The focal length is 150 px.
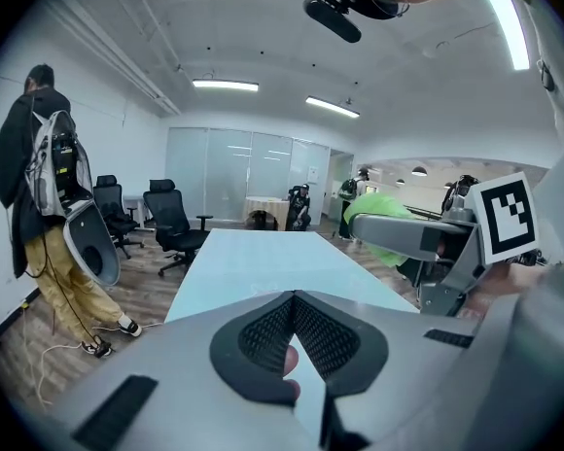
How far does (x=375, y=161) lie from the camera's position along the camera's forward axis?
10.934ft

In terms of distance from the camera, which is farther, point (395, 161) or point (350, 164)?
point (350, 164)

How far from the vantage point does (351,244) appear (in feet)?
9.729

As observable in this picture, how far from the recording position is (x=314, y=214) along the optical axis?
4273 millimetres

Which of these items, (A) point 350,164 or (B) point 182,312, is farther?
(A) point 350,164

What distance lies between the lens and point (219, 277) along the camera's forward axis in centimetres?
52.0

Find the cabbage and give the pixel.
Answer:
[377,212]

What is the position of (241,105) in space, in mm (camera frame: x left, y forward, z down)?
(1028, 2940, -2954)

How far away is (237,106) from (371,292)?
4279 millimetres

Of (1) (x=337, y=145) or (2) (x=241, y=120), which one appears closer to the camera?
(2) (x=241, y=120)

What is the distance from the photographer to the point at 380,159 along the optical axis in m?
3.206

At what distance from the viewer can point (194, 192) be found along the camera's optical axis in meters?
3.317

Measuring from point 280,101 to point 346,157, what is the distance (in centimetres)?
265.8

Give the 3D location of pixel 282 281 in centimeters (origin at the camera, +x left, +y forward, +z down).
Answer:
(-0.1, 55.3, 22.0)

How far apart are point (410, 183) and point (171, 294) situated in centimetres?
504.4

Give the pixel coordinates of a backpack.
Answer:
(45, 190)

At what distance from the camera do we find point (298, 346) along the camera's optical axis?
291 millimetres

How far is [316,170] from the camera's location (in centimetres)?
390.6

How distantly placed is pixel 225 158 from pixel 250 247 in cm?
326.5
